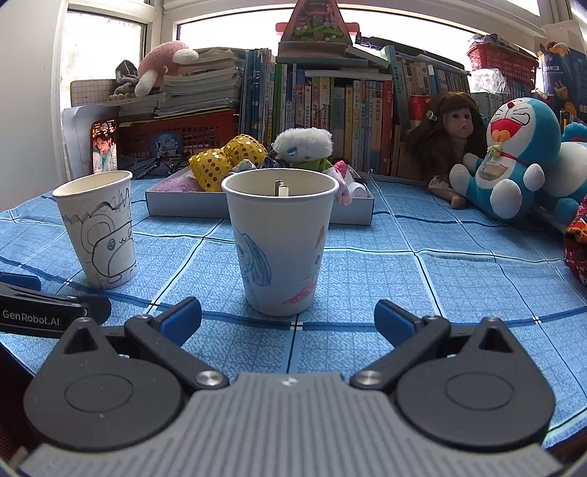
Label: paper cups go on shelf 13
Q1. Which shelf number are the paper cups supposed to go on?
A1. The paper cups are supposed to go on shelf 13.

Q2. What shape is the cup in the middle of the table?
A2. It is round and tapered, wider at the rim than at the base.

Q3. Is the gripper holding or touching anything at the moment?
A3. No, its two fingers are open and don't appear to be holding anything.

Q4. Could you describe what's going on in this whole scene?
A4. Two paper cups stand on a table covered with a blue patterned cloth, with a dark gripper reaching in from the bottom of the view. Behind them are a shallow box of soft toys, rows and stacks of books, a brown-haired doll and a blue-and-white cat-like plush. Bright windows line the back of the room.

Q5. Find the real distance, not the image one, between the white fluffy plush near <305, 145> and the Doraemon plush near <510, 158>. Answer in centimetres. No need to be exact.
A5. 34 cm

